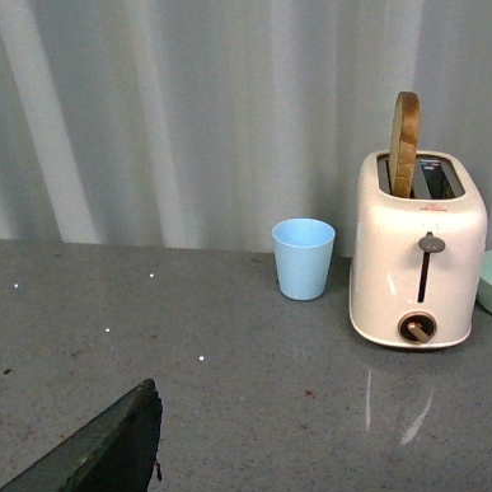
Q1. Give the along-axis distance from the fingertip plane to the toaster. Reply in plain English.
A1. The along-axis distance from the fingertips to the toaster works out to 35.0 cm.

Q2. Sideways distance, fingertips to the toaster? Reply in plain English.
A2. The left/right gap between the gripper fingers and the toaster measures 8.2 cm to the right.

